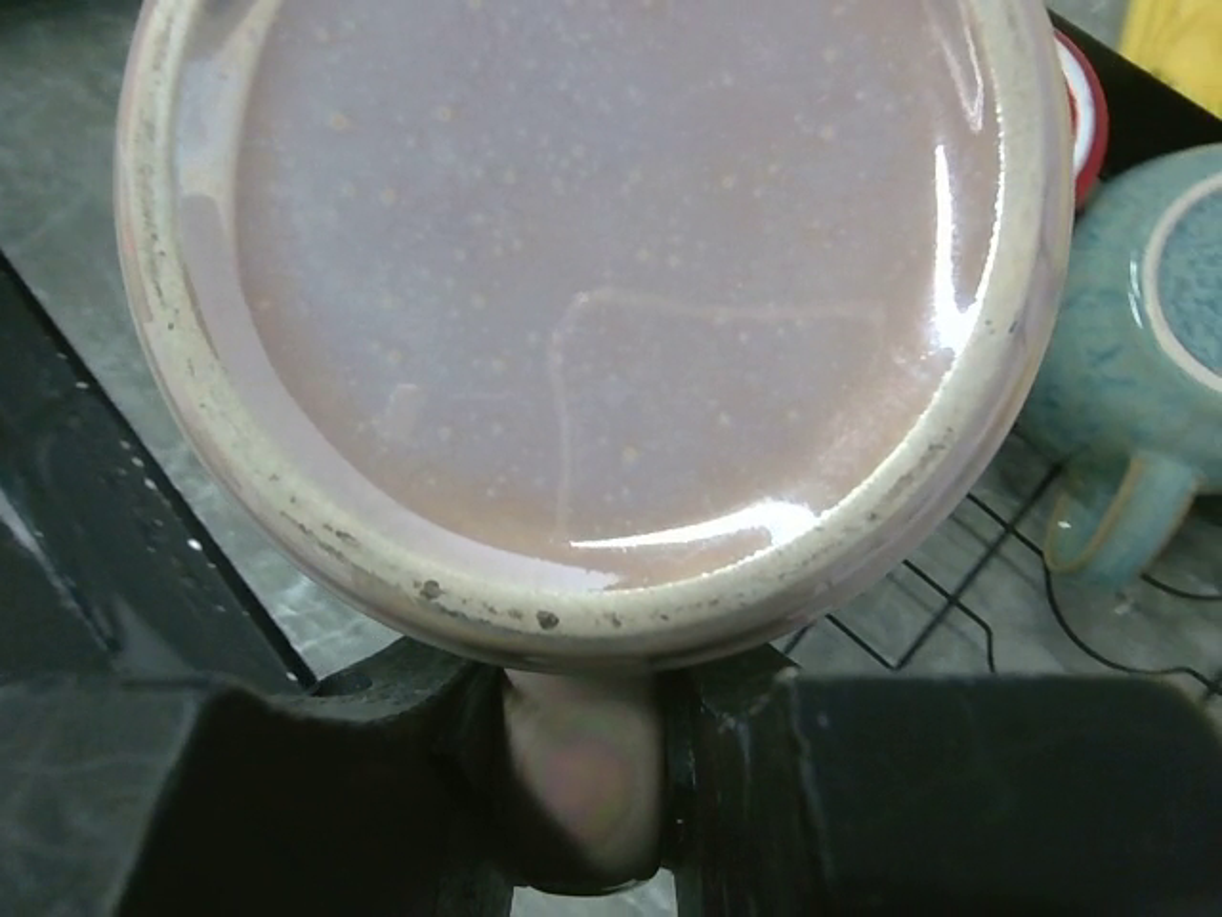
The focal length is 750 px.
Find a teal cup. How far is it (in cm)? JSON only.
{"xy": [1127, 396], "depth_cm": 21.0}
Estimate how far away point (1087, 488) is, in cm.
24.7
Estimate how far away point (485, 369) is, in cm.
7.4
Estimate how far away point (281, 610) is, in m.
0.341
